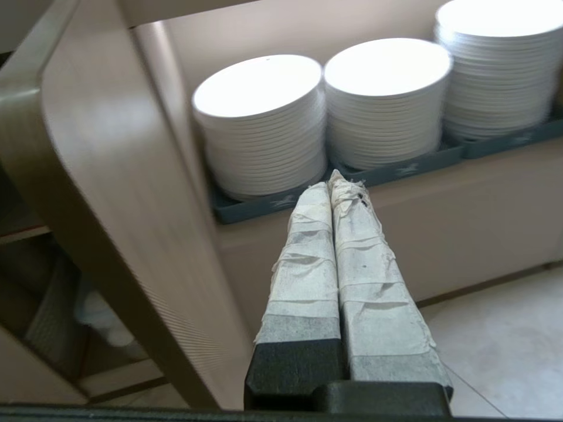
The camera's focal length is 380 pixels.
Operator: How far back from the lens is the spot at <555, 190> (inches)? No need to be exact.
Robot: 33in
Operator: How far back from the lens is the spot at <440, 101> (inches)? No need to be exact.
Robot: 29in
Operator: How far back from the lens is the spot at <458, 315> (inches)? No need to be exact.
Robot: 39in
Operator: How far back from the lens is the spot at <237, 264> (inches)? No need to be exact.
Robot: 30in
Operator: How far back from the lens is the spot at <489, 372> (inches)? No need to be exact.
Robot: 34in
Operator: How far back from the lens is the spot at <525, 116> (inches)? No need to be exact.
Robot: 31in
